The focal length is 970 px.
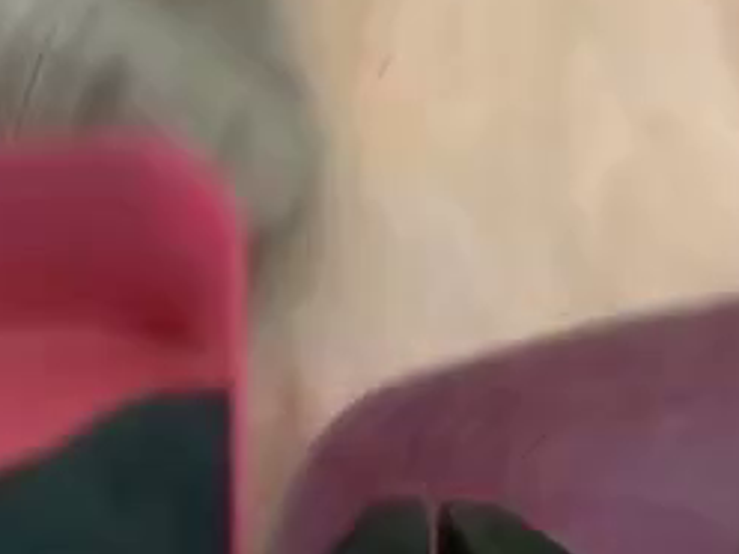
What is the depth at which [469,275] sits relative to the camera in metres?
0.22

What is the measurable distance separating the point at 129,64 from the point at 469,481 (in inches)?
4.06

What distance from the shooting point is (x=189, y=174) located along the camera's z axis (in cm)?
17.7

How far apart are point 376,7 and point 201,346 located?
0.10 meters

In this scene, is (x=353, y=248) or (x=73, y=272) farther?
(x=353, y=248)

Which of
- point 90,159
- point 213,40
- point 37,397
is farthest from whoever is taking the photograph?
point 213,40

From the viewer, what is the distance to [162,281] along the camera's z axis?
196mm

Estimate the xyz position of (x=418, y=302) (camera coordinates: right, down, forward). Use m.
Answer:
(0.010, 0.006, 0.214)

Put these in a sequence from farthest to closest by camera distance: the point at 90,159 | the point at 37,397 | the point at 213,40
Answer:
1. the point at 213,40
2. the point at 37,397
3. the point at 90,159

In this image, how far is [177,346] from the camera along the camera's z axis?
0.21 meters

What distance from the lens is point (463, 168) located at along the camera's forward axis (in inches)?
9.00

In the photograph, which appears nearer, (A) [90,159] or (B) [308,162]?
(A) [90,159]

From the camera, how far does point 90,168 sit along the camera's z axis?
0.17 m

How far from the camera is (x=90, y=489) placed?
7.28 inches

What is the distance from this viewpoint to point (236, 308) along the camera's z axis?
19.7cm

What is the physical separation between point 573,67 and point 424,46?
0.119ft

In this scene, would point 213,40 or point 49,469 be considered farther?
point 213,40

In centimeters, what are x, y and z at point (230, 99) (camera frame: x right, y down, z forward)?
(-2.8, -3.6, 20.2)

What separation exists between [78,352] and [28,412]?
16mm

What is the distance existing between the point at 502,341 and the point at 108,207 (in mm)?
86

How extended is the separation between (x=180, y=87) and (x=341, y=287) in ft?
0.18

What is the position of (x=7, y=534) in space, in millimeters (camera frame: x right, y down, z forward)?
(-69, 49, 179)

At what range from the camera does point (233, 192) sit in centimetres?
19.4
